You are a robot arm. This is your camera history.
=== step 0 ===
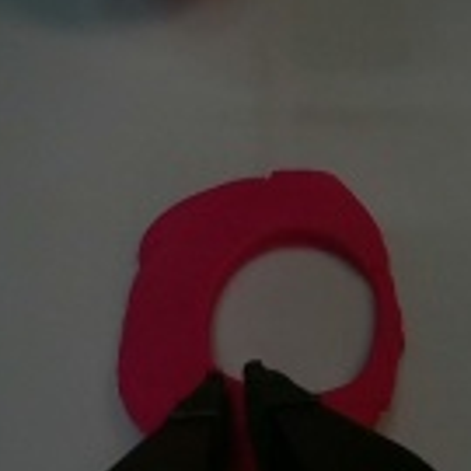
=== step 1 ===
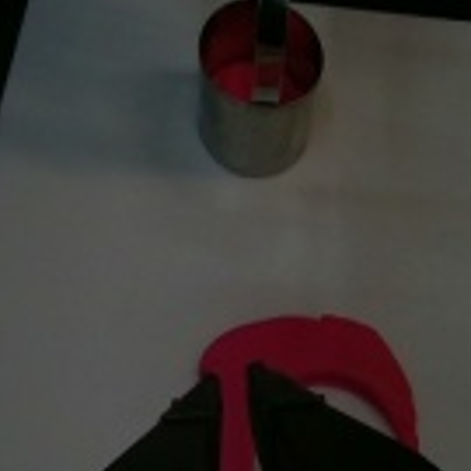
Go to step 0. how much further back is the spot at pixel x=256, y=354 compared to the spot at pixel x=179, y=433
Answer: The spot at pixel x=256, y=354 is more remote from the camera than the spot at pixel x=179, y=433 by 1.7 inches.
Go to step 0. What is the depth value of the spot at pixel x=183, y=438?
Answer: The range from the camera to the spot at pixel x=183, y=438 is 4.0 inches.
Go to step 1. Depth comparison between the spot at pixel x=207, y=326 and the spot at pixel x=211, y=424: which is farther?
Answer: Between the spot at pixel x=207, y=326 and the spot at pixel x=211, y=424, the object deeper in the scene is the spot at pixel x=207, y=326.
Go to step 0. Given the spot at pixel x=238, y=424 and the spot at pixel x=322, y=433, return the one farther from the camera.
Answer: In terms of distance to the camera, between the spot at pixel x=238, y=424 and the spot at pixel x=322, y=433 the larger belongs to the spot at pixel x=238, y=424.
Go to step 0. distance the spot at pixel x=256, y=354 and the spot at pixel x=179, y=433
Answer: The real-world distance between the spot at pixel x=256, y=354 and the spot at pixel x=179, y=433 is approximately 1.8 inches.
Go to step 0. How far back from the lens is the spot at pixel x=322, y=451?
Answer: The camera is separated from the spot at pixel x=322, y=451 by 3.7 inches.
